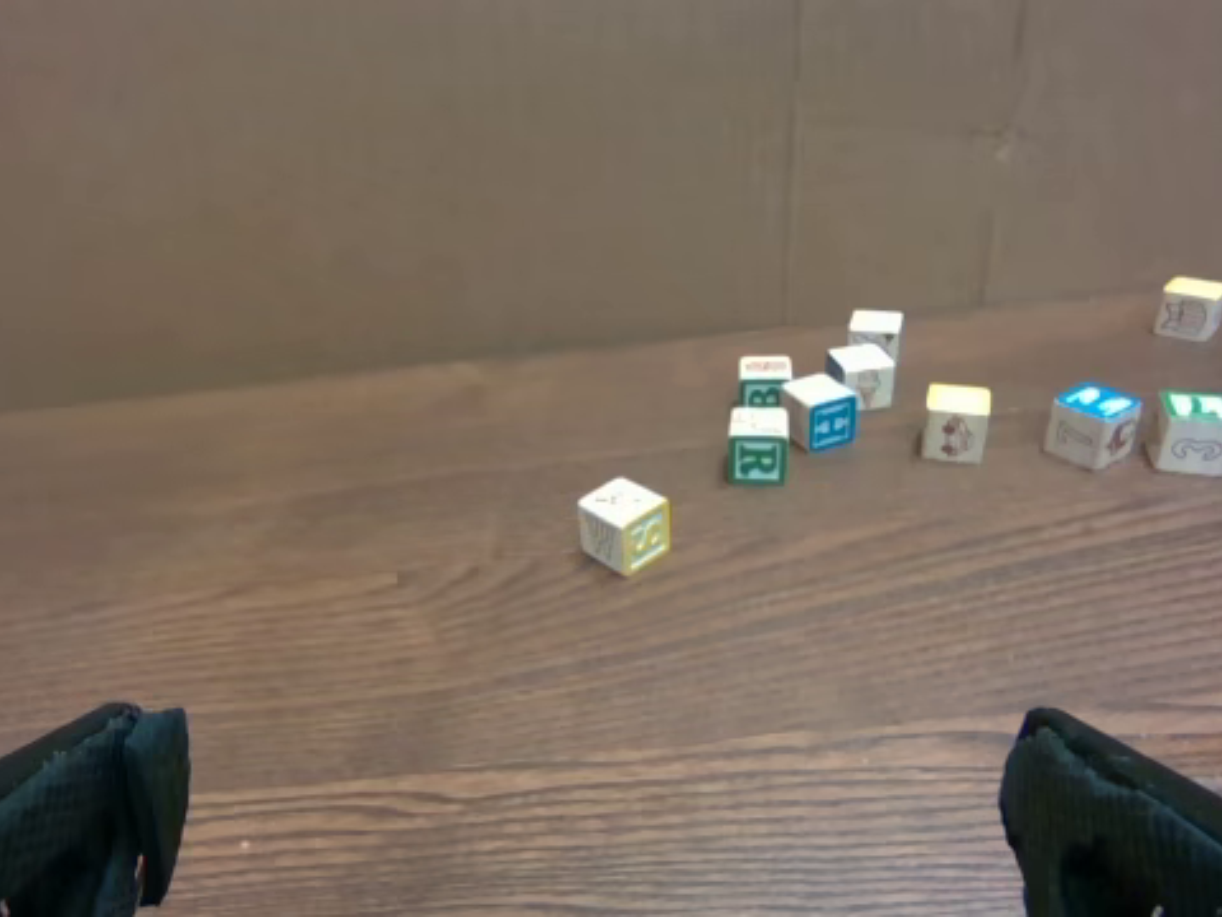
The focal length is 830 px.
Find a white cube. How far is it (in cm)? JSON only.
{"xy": [1202, 421], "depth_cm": 39.6}
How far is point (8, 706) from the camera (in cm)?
35.1
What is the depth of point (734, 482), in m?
0.45
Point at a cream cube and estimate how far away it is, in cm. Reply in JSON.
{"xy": [856, 365], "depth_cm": 48.6}
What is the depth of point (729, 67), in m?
0.54
